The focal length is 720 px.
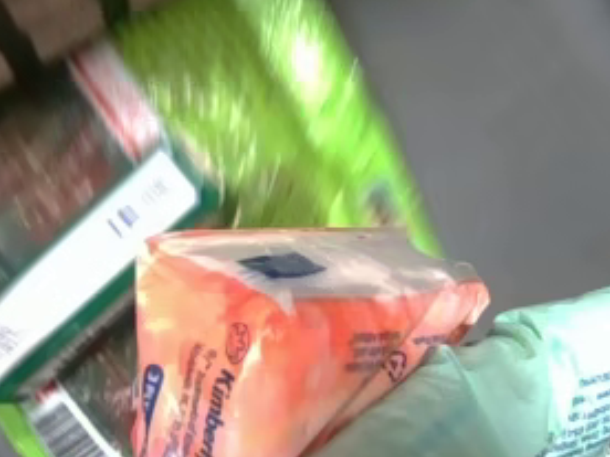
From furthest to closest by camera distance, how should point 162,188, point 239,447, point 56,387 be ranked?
point 56,387 → point 162,188 → point 239,447

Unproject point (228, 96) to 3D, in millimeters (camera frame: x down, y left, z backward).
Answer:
(-46, 26, -255)

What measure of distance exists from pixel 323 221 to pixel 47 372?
103 mm

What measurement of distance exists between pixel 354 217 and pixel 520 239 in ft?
0.24

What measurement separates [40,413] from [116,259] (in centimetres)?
7.2

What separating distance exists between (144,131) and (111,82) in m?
0.02

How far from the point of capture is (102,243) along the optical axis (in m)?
0.21

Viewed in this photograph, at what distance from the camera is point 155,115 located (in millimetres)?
251

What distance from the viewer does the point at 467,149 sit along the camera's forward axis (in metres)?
0.29

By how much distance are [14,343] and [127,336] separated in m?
0.04

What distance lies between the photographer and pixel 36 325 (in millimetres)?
212

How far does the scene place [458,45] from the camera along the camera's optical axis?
0.29 metres

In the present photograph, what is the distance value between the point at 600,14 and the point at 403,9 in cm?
8.5

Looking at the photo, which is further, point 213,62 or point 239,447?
point 213,62

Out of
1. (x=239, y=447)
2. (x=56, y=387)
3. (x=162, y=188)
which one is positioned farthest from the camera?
(x=56, y=387)

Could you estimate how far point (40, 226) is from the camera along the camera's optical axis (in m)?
0.24

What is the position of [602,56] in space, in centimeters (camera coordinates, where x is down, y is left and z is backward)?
(-7.2, -12.5, -29.8)

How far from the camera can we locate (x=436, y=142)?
285 mm

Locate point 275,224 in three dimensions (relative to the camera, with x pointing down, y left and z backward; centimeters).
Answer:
(-0.1, 1.0, -25.0)

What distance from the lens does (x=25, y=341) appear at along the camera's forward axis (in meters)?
0.21

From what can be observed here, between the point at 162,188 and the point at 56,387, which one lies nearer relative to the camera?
the point at 162,188

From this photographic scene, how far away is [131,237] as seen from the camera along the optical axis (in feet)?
0.69
